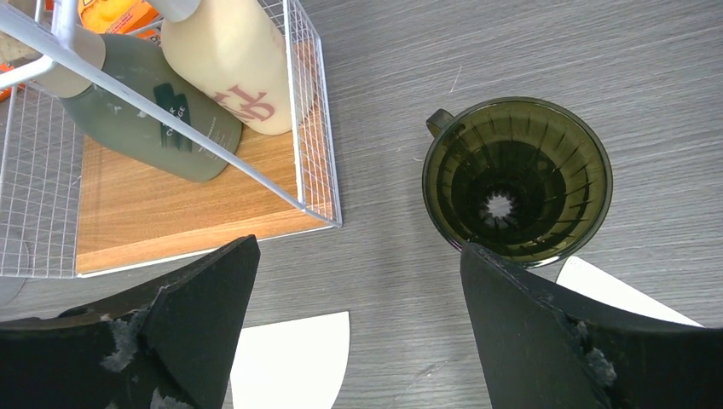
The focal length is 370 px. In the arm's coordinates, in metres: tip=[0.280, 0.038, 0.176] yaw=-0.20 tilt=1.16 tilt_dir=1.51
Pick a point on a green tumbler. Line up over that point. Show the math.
Green tumbler: at (518, 174)
Where the gripper would land: (418, 276)
Offset right in the picture: about 0.081 m
Offset up in the picture: about 0.070 m
Picture right, in the arm's axes = (cos(yaw), sin(yaw)) = (cos(-0.20), sin(-0.20)) = (0.980, -0.199)
Picture up, in the arm's axes = (-sin(yaw), cos(yaw)) = (0.199, 0.980)
Move = offset right * picture right + offset up * picture up = 0.081 * (0.980, -0.199) + 0.070 * (0.199, 0.980) = (0.093, 0.052) m
Target = tip + move = (0.280, 0.038) + (0.093, 0.052) = (0.373, 0.090) m
Distance to move = sqrt(0.093^2 + 0.052^2) = 0.107 m
Already lined up (within 0.02 m)? 0.107 >= 0.02, so no
